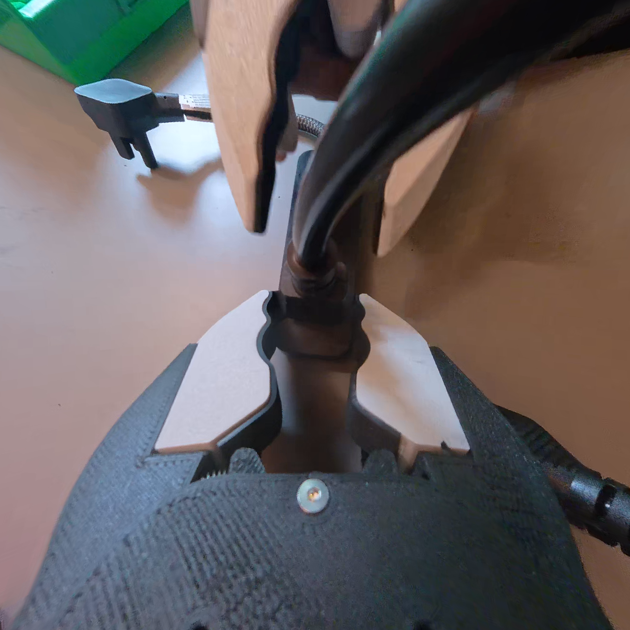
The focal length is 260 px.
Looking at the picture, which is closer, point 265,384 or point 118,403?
point 265,384

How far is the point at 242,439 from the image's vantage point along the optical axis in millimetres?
67

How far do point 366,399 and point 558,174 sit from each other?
201mm

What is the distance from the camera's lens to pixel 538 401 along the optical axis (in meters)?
0.133

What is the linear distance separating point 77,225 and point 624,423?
0.337 meters

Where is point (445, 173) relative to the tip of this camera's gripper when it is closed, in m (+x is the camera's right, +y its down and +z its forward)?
(0.086, -0.083, 0.029)

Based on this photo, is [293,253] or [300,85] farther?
[300,85]

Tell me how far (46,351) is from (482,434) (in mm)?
223

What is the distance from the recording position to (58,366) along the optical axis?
0.510 feet

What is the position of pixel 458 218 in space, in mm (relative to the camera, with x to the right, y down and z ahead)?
(89, -60, 164)

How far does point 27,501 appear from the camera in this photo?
0.448ft

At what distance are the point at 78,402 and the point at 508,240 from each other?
265 millimetres

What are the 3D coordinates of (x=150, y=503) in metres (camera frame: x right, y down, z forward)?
(-0.032, 0.037, 0.052)

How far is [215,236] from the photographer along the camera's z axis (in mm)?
172

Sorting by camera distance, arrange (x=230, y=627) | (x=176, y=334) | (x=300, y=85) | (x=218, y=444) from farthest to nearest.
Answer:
(x=176, y=334) → (x=300, y=85) → (x=218, y=444) → (x=230, y=627)

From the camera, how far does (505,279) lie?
151mm

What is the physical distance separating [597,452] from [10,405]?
0.309m

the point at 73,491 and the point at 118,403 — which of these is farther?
the point at 118,403

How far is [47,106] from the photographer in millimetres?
215

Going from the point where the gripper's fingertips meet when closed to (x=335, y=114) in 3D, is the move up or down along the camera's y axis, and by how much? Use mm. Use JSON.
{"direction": "up", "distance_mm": 24}

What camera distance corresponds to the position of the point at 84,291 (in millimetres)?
168

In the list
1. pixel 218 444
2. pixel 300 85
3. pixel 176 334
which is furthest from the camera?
pixel 176 334

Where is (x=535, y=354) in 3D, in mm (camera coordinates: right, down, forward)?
(116, 21, 139)

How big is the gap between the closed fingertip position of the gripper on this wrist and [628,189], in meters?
0.202

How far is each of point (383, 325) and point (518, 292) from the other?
0.101 metres

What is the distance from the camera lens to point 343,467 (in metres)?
0.131

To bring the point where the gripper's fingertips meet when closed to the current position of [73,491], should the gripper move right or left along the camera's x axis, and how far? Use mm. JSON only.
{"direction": "left", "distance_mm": 48}
